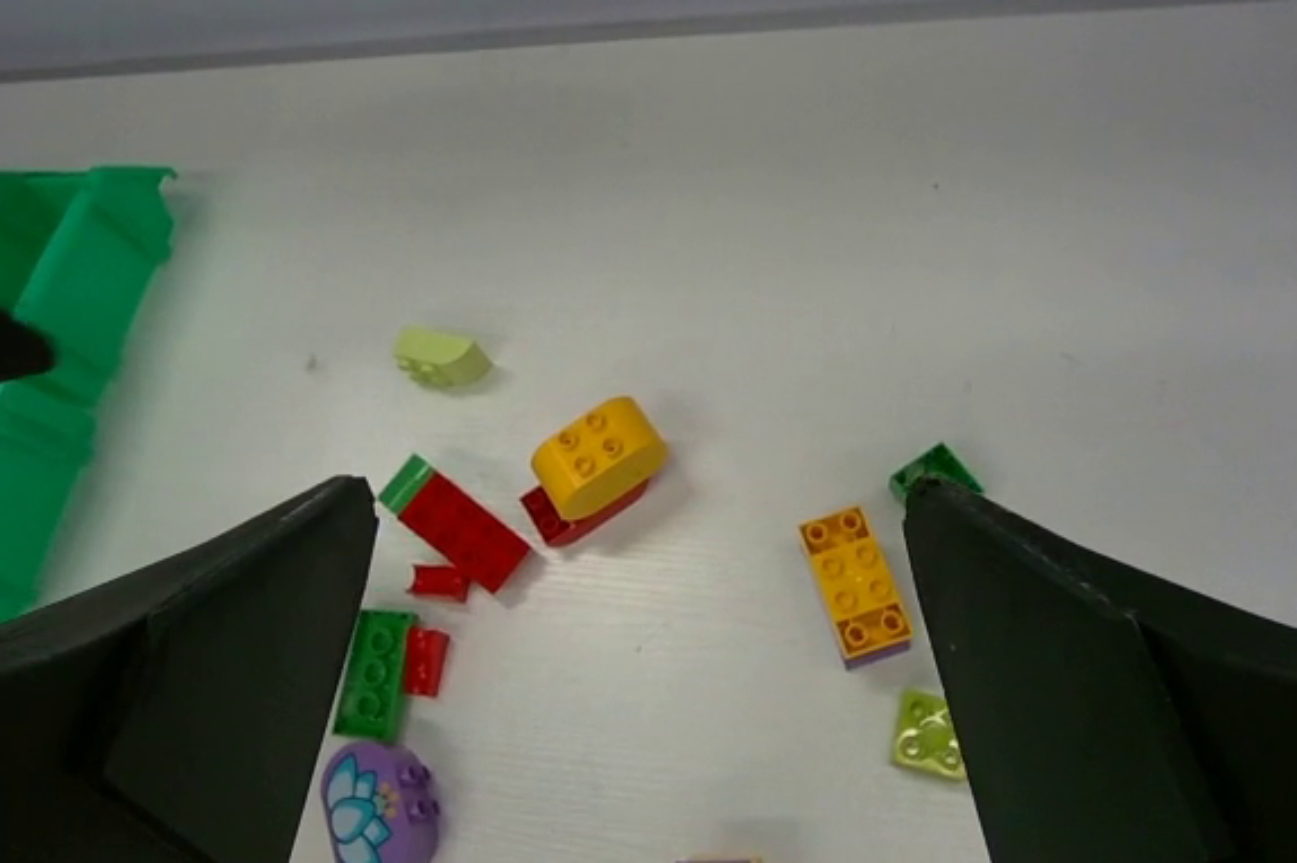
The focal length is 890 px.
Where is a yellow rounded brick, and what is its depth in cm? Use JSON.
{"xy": [608, 448], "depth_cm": 42.6}
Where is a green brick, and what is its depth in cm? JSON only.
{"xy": [373, 701], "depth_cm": 44.3}
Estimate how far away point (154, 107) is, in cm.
69.6
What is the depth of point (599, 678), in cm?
43.7
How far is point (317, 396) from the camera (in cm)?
54.4
